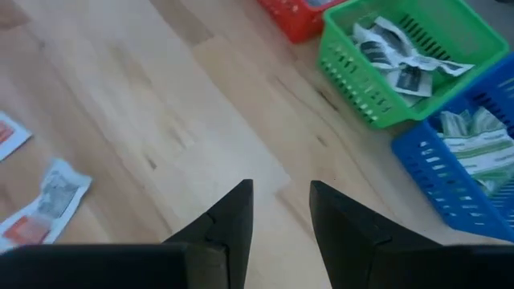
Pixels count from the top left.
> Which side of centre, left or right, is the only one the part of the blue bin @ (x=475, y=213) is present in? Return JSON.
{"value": "right"}
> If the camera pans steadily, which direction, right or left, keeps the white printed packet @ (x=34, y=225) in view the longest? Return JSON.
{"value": "left"}
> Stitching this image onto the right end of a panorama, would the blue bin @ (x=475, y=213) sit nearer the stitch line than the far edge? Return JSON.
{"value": "no"}
